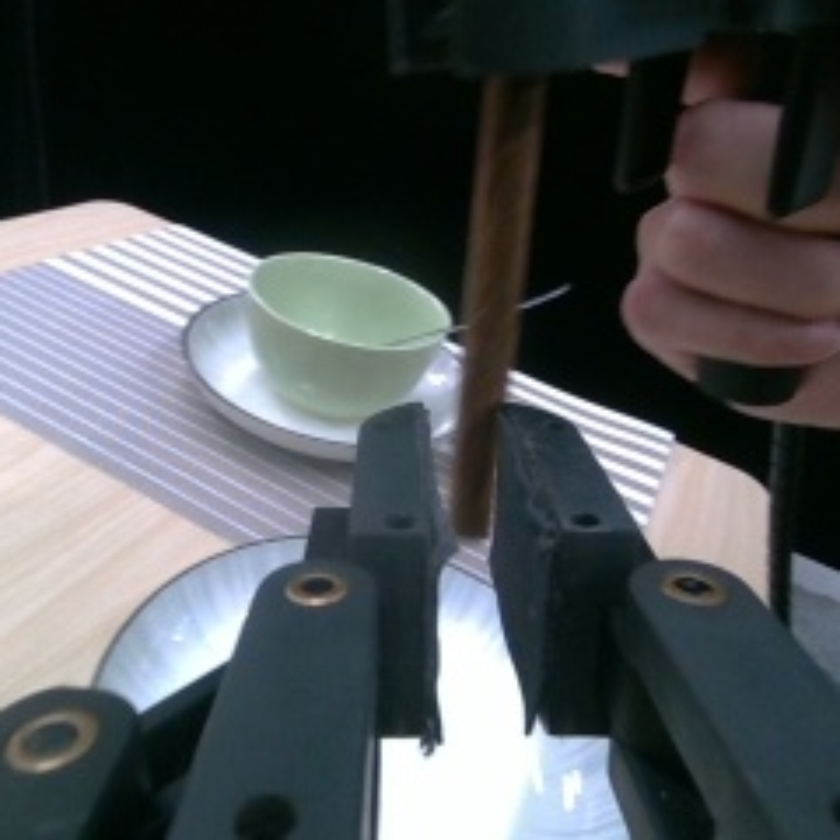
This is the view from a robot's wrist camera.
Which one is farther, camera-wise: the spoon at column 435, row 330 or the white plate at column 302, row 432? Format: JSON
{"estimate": "spoon"}
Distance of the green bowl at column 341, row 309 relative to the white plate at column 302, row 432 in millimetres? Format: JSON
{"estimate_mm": 122}
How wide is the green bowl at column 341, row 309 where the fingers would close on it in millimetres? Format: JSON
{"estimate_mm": 101}
